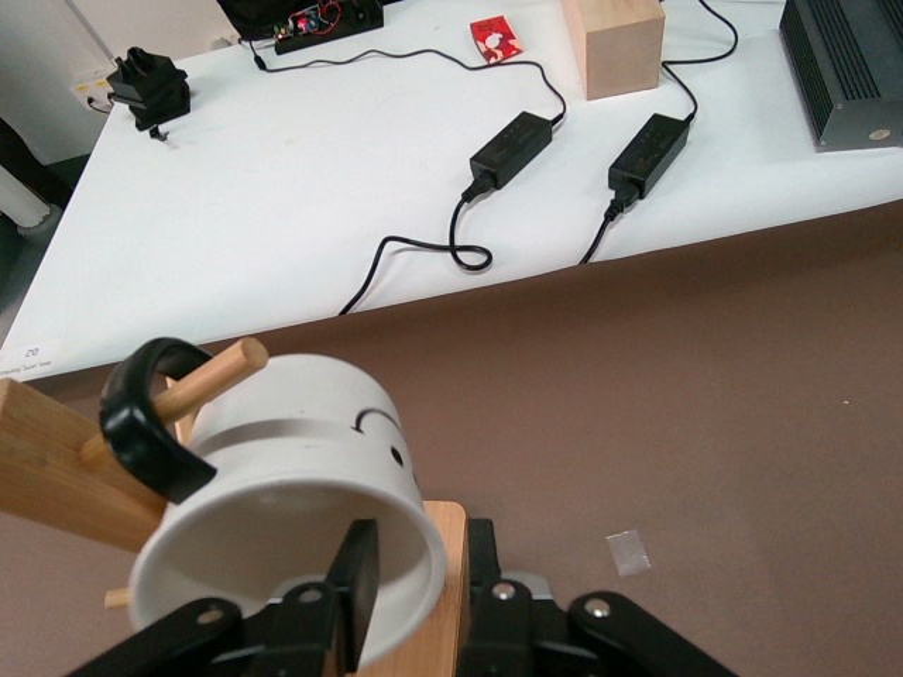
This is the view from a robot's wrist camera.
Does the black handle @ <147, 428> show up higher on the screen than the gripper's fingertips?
yes
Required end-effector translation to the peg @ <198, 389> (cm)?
left 6.4 cm; up 5.0 cm; back 0.3 cm
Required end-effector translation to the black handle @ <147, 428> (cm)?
left 7.2 cm; up 4.1 cm; back 1.6 cm
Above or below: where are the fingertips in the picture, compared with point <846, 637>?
above
